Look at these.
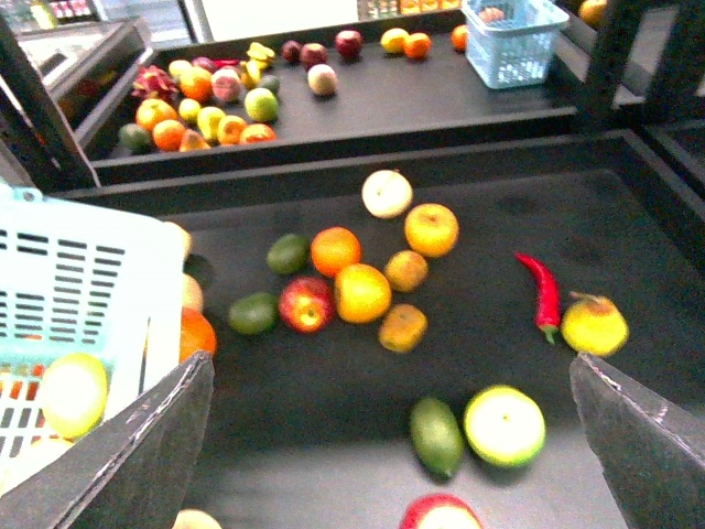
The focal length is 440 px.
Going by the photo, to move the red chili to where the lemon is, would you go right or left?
Left.
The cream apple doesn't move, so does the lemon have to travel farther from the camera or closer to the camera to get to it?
Farther.
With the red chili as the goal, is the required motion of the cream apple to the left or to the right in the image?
Right.
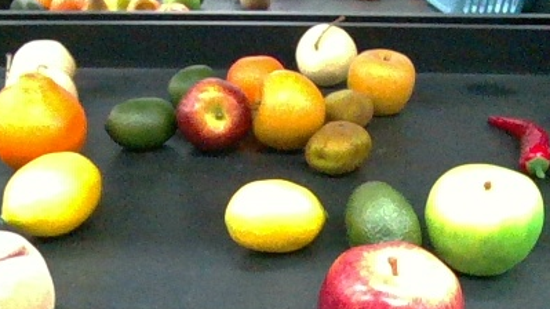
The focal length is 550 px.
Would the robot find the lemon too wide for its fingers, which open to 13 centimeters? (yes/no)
No.
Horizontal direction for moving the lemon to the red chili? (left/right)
Right.
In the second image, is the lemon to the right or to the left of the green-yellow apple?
Left.
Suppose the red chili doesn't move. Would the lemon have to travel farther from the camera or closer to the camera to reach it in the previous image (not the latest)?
Farther.
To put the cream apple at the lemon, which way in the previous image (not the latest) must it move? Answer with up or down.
Down.
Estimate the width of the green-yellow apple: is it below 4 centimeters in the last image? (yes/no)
No.
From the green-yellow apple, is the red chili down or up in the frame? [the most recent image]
Up.
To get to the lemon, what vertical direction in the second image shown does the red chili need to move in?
Down.
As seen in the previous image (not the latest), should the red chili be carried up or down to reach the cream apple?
Up.
